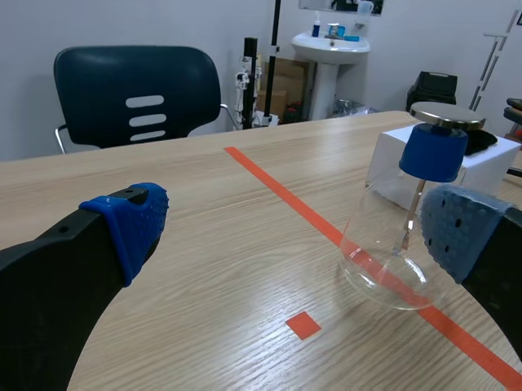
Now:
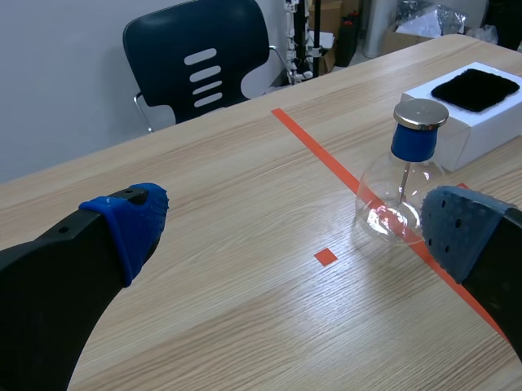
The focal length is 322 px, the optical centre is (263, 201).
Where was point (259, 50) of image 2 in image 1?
[209, 107]
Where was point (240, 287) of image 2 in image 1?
[162, 377]
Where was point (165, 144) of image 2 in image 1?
[80, 168]
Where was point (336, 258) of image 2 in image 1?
[319, 328]
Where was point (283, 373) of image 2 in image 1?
out of view
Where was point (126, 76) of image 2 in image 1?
[51, 107]
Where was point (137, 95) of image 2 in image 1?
[60, 128]
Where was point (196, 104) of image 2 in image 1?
hidden
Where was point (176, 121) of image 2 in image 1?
hidden
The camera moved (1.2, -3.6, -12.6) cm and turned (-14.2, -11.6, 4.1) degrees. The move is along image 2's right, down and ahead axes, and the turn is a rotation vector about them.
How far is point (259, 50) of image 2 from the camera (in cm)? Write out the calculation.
In image 1: (209, 107)
Lens distortion: small
With the camera's turn undone = (209, 107) rotated by (14.2, 11.6, -4.1) degrees = (262, 16)
Shift in y = 16 - 50 = -34 px
Pixels from centre = 16 - 201 = -185 px
Depth = (focal length × move down - pixels from centre × move ahead) / shift = (322 × (-3.6) - (-185) × (-12.6)) / (-34) = (-1159.2 - 2331) / (-34) = -3490.2 / (-34) = 102.7 cm
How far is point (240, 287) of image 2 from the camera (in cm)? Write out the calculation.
In image 1: (162, 377)
Lens distortion: small
With the camera's turn undone = (162, 377) rotated by (14.2, 11.6, -4.1) degrees = (245, 283)
Shift in x = 245 - 240 = 5 px, too small to triangulate
Depth by eye ≈ 35.5 cm
